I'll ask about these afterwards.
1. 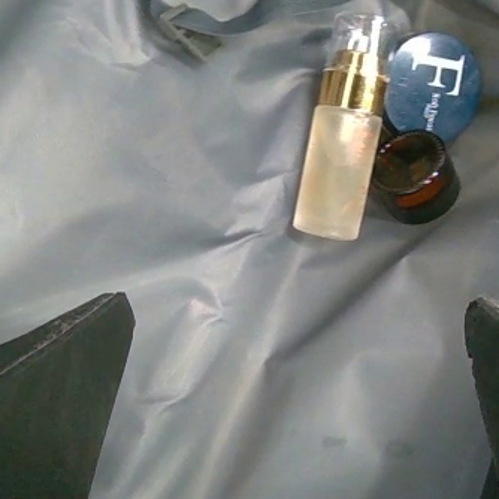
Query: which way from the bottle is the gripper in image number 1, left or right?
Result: left
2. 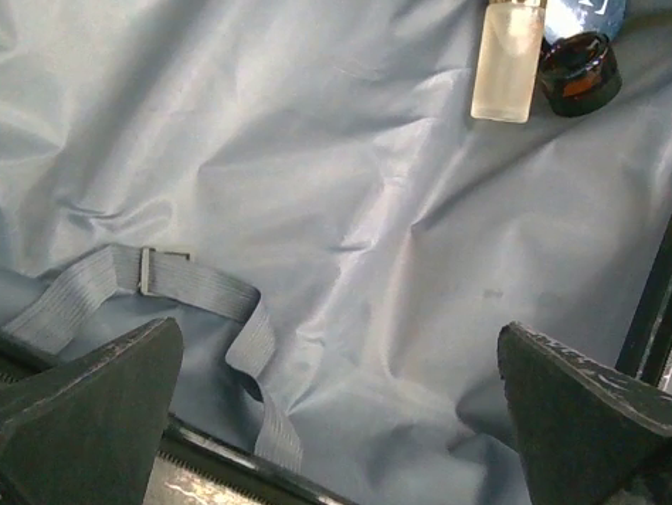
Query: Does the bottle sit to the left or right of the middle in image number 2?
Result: right
